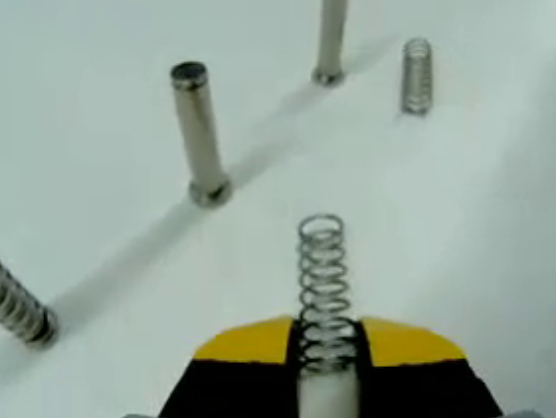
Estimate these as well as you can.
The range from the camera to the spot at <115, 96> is 19.9 centimetres.
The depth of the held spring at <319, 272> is 14.3 centimetres.
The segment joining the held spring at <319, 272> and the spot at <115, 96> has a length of 13.6 centimetres.
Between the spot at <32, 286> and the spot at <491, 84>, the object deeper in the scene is the spot at <491, 84>.
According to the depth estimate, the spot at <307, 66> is 21.3 centimetres from the camera.
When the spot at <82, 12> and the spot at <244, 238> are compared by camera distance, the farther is the spot at <82, 12>.
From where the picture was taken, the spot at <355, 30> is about 23.6 centimetres away.
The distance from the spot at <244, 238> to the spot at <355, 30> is 15.7 centimetres.
